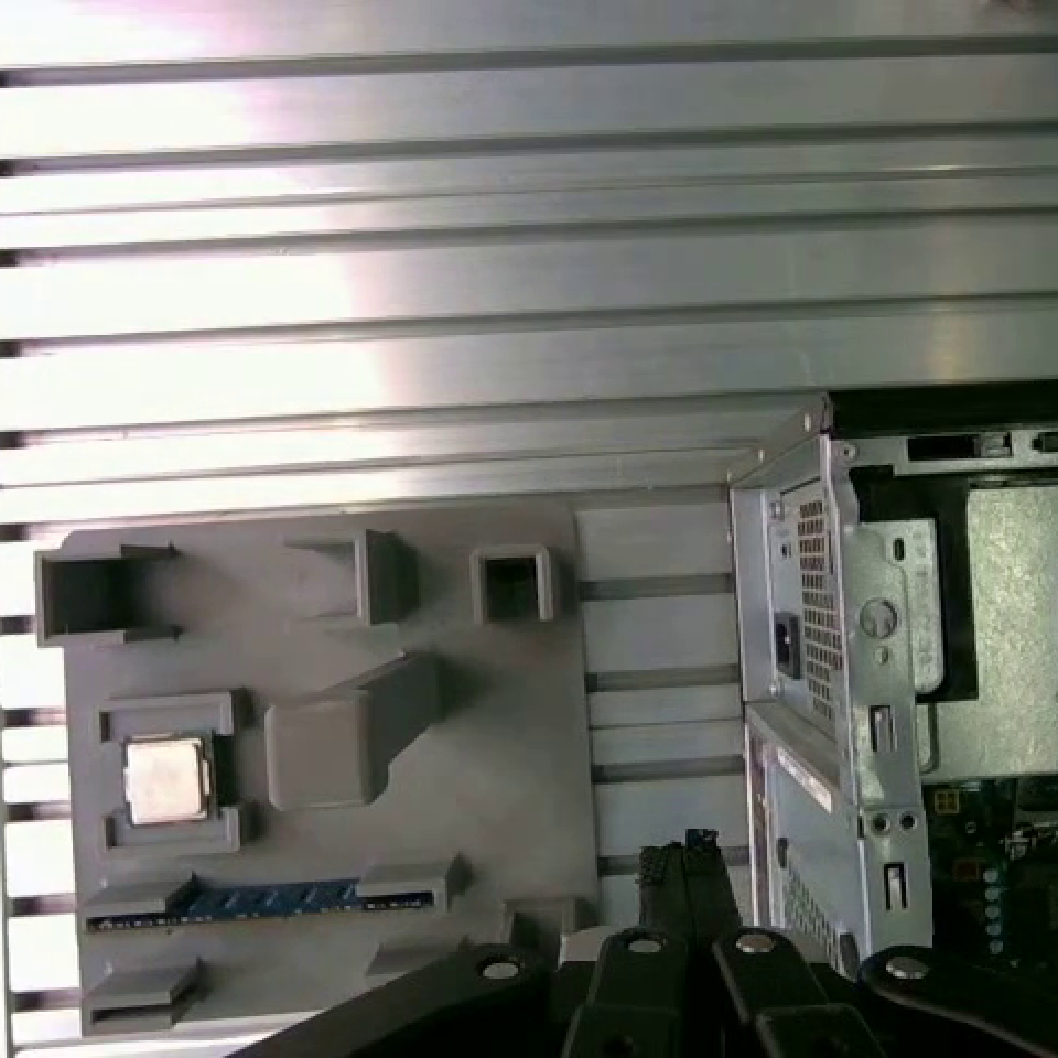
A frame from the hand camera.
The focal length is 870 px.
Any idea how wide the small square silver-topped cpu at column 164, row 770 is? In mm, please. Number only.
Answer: 34
